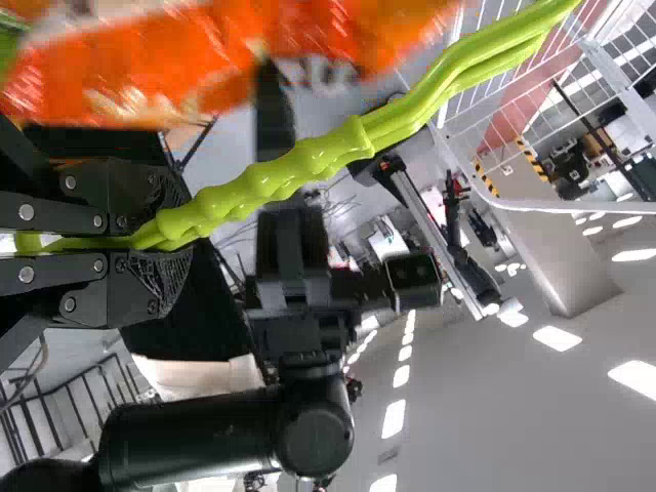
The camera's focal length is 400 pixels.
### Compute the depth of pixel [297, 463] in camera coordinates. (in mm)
307 mm from the camera.

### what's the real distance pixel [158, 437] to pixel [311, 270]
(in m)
Somewhere around 0.208 m.

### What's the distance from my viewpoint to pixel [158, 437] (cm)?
It's 32.6 cm away.

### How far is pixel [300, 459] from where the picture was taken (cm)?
The depth is 30.7 cm.

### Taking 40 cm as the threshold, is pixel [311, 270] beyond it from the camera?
no

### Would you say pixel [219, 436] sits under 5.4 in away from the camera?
no

